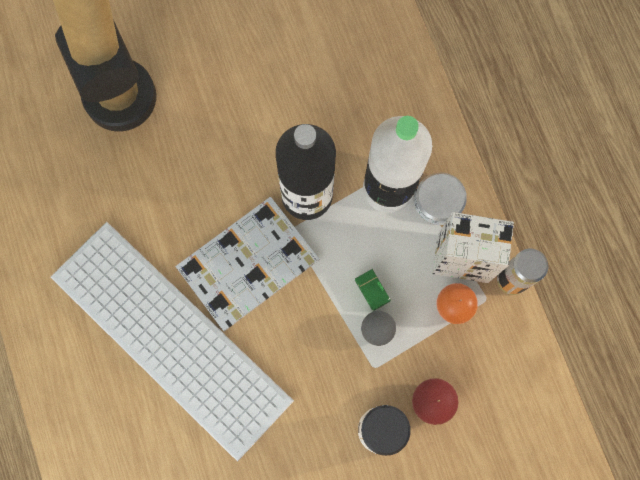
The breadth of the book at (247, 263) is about 0.4ft.
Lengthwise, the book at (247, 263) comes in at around 0.6ft.
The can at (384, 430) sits 4.2ft from the camera.
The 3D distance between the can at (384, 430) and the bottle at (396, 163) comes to 1.3ft.
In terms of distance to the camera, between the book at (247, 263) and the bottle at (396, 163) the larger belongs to the book.
